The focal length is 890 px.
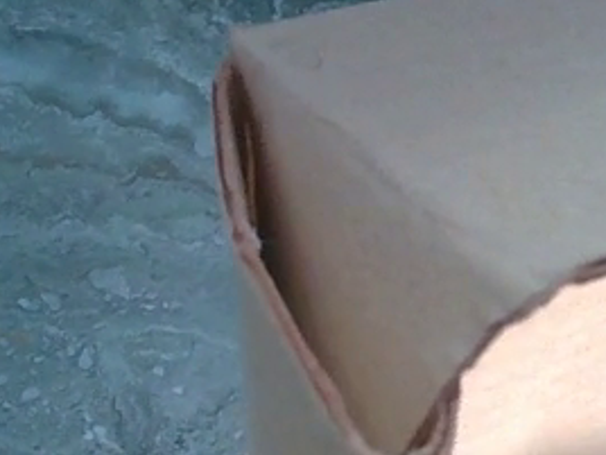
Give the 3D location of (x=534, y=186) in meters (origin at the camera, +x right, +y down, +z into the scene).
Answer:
(0.015, -0.002, 0.056)

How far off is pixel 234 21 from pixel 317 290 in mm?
210

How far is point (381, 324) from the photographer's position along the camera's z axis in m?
0.057

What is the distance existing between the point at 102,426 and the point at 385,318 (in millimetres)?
174

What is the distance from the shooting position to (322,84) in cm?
6.7

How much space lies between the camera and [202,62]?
25.7cm

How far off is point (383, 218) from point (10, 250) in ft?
0.604

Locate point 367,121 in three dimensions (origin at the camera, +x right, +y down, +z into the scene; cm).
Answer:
(0.5, -0.7, 6.3)

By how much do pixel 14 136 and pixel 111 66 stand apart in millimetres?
33

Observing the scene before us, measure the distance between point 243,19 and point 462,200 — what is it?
0.220 metres

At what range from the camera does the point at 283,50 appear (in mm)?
72

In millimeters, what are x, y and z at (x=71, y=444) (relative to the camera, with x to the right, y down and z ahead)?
(-56, 53, 212)

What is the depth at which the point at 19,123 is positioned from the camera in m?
0.236

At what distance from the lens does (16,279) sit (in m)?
0.222

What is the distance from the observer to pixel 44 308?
0.726 feet

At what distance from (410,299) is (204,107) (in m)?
0.205

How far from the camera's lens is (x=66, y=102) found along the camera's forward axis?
0.241 m

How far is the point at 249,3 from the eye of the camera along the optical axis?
268 millimetres
